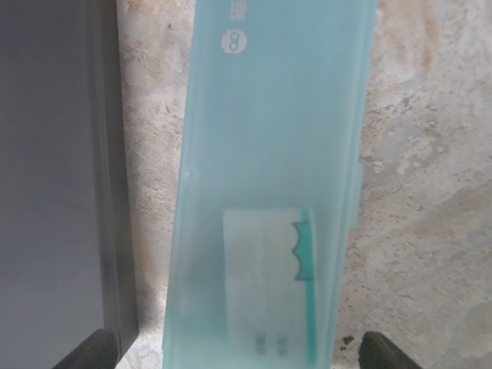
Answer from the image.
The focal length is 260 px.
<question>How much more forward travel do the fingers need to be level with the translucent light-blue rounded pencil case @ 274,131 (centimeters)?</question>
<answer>5.2</answer>
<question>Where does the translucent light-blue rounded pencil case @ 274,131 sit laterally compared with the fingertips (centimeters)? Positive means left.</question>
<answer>-1.5</answer>
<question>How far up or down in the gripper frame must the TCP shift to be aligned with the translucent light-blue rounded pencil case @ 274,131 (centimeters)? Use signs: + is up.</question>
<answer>5.8</answer>
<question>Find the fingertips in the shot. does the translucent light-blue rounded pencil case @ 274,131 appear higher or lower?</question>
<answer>higher</answer>
